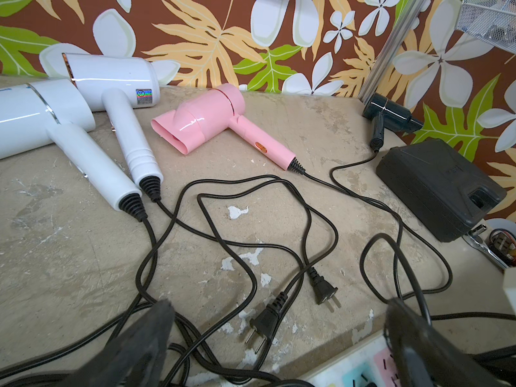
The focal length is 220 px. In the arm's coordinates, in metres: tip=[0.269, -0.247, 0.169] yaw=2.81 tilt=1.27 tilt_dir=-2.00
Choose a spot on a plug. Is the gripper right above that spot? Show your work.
Plug: pixel (325, 291)
Going straight down, the gripper lands at: (233, 368)
Offset right in the picture ≈ 0.100 m
Offset up in the picture ≈ 0.072 m
Picture right, in the arm's axes = (cos(yaw), sin(yaw)) = (cos(2.81), sin(2.81)) = (-0.946, 0.326)
Picture up, in the arm's axes = (-sin(yaw), cos(yaw)) = (-0.326, -0.946)
Move = offset right · picture right + offset up · picture up = 0.100 · (-0.946, 0.326) + 0.072 · (-0.326, -0.946) = (-0.118, -0.036) m
Target = tip + move = (0.269, -0.247) + (-0.118, -0.036) = (0.151, -0.283) m
Length of the move = √((-0.118)² + (-0.036)²) = 0.123 m
Lined up (within 0.02 m)? 0.123 ≥ 0.02, so no
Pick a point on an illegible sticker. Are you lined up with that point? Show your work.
Illegible sticker: pixel (144, 93)
Going straight down, the gripper lands at: (233, 368)
Offset right in the picture ≈ -0.201 m
Offset up in the picture ≈ 0.329 m
Picture right, in the arm's axes = (cos(yaw), sin(yaw)) = (cos(2.81), sin(2.81)) = (-0.946, 0.326)
Picture up, in the arm's axes = (-sin(yaw), cos(yaw)) = (-0.326, -0.946)
Move = offset right · picture right + offset up · picture up = -0.201 · (-0.946, 0.326) + 0.329 · (-0.326, -0.946) = (0.083, -0.377) m
Target = tip + move = (0.269, -0.247) + (0.083, -0.377) = (0.352, -0.624) m
Length of the move = √(0.083² + (-0.377)²) = 0.386 m
Lined up (within 0.02 m)? 0.386 ≥ 0.02, so no
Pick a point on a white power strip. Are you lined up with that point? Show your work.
White power strip: pixel (364, 364)
Going straight down, the gripper lands at: (233, 368)
Offset right in the picture ≈ 0.125 m
Offset up in the picture ≈ 0.004 m
Picture right, in the arm's axes = (cos(yaw), sin(yaw)) = (cos(2.81), sin(2.81)) = (-0.946, 0.326)
Picture up, in the arm's axes = (-sin(yaw), cos(yaw)) = (-0.326, -0.946)
Move = offset right · picture right + offset up · picture up = 0.125 · (-0.946, 0.326) + 0.004 · (-0.326, -0.946) = (-0.120, 0.037) m
Target = tip + move = (0.269, -0.247) + (-0.120, 0.037) = (0.149, -0.210) m
Length of the move = √((-0.120)² + 0.037²) = 0.126 m
Lined up (within 0.02 m)? 0.126 ≥ 0.02, so no
